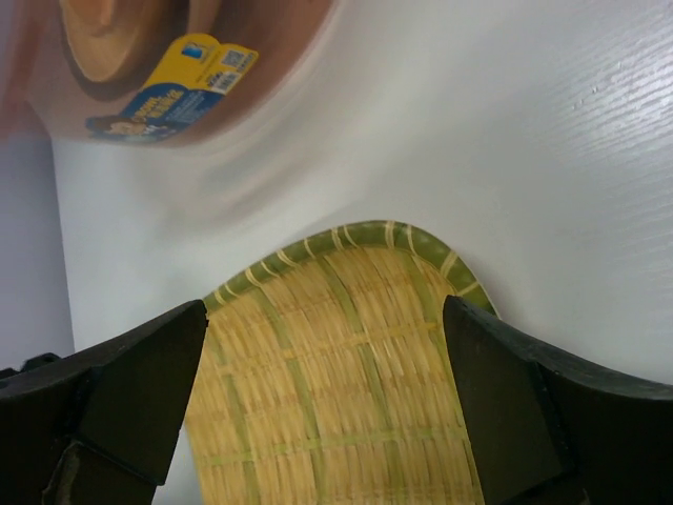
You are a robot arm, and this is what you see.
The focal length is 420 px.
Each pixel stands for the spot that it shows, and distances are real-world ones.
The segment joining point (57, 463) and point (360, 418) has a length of 19.1 cm.
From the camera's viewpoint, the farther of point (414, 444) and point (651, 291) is point (414, 444).
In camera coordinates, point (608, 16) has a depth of 15.6 cm.
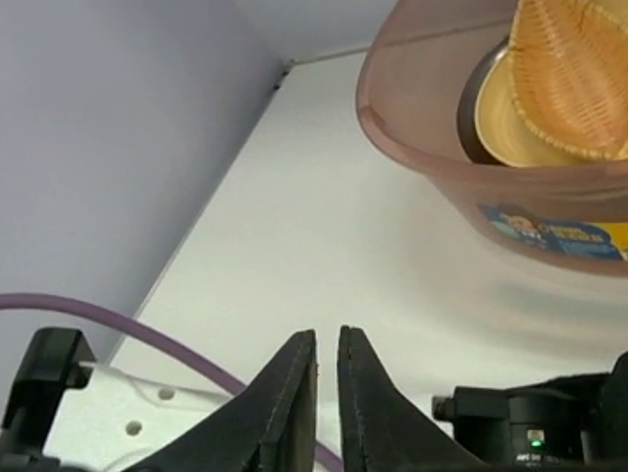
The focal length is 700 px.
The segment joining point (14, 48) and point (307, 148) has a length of 37.7 cm.
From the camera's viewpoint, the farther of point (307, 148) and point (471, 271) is point (307, 148).
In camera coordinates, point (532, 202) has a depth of 45.7 cm.
